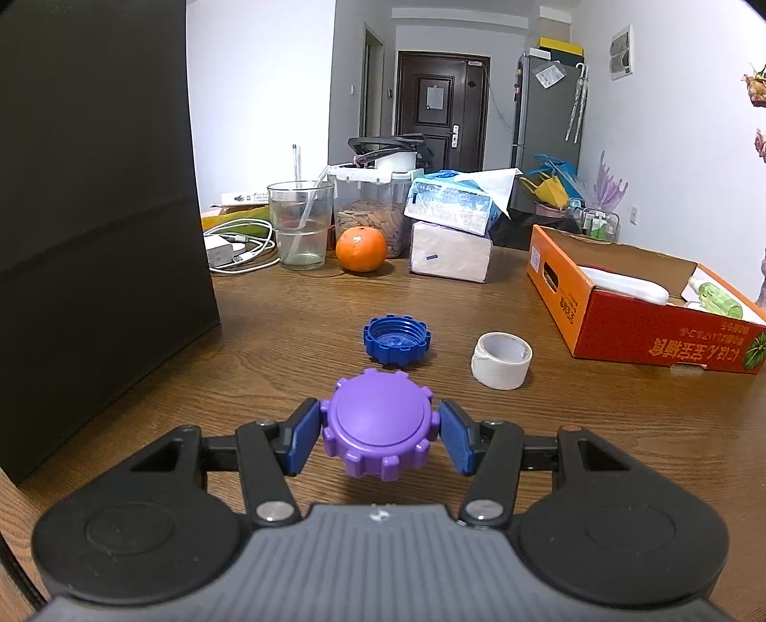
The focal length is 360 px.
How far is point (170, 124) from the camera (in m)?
0.218
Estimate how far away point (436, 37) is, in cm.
350.1
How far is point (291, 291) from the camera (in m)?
0.401
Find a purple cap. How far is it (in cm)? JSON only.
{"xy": [379, 431], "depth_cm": 13.2}
